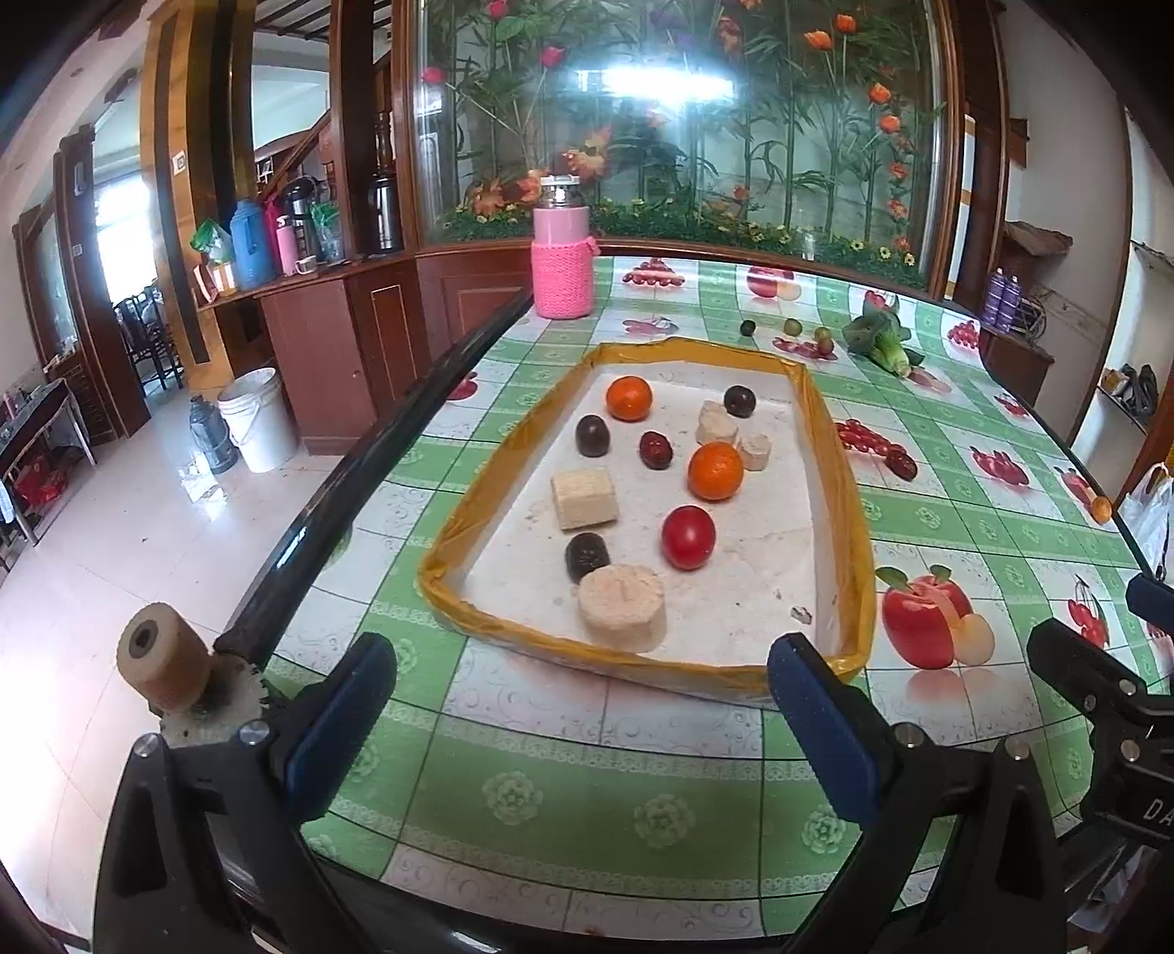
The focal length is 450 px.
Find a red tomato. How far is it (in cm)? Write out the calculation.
Position in the image: (688, 536)
Edge pixels: (688, 505), (688, 572)
Apparent size = 572 − 505 = 67 px
True size ≈ 3.4 cm
Distance = focal length × true size ÷ apparent size = 450 × 3.4 ÷ 67 = 22.8 cm
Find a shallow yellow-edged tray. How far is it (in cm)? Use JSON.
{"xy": [844, 470], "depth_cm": 21.6}
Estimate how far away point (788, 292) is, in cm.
59.5
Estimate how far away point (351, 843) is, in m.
0.122
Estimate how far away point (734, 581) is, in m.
0.220
